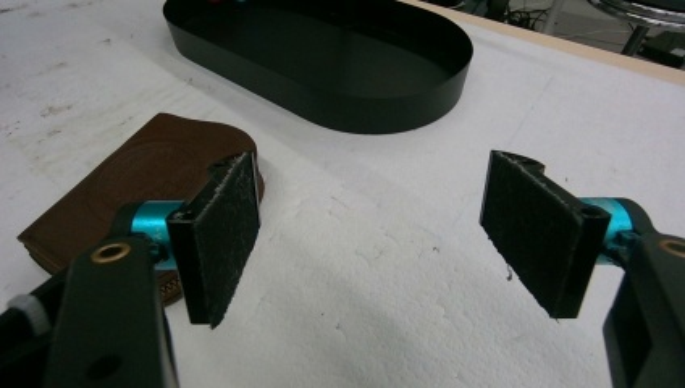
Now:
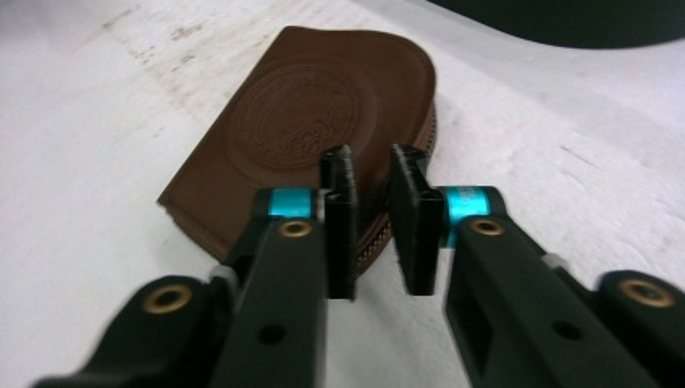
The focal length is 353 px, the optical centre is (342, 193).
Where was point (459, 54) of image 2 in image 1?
[277, 135]
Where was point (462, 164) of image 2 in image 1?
[266, 210]
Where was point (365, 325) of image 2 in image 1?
[176, 329]
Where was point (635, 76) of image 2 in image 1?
[382, 152]
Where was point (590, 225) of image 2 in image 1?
[340, 246]
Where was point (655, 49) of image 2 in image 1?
[396, 135]
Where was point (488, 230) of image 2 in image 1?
on the gripper
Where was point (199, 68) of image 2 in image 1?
[64, 141]
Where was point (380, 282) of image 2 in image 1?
hidden
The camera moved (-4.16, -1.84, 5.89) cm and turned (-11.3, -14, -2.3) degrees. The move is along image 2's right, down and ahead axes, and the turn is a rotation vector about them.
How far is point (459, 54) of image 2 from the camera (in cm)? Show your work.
Same point in image 1: (277, 135)
Lens distortion: small
Corrected for the turn = (277, 135) rotated by (11.3, 14, 2.3) degrees = (367, 60)
Shift in x = 367 - 459 = -92 px
Pixels from centre = 367 - 342 = 25 px
Depth = (focal length × move right - pixels from centre × move ahead) / shift = (353 × (-4.16) - 25 × 5.89) / (-92) = (-1468.48 - 147.25) / (-92) = -1615.73 / (-92) = 17.6 cm
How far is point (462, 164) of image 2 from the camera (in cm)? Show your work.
Same point in image 1: (266, 210)
Lens distortion: small
Corrected for the turn = (266, 210) rotated by (11.3, 14, 2.3) degrees = (354, 139)
Shift in x = 354 - 462 = -108 px
Pixels from centre = 354 - 342 = 12 px
Depth = (focal length × move right - pixels from centre × move ahead) / shift = (353 × (-4.16) - 12 × 5.89) / (-108) = (-1468.48 - 70.68) / (-108) = -1539.16 / (-108) = 14.3 cm
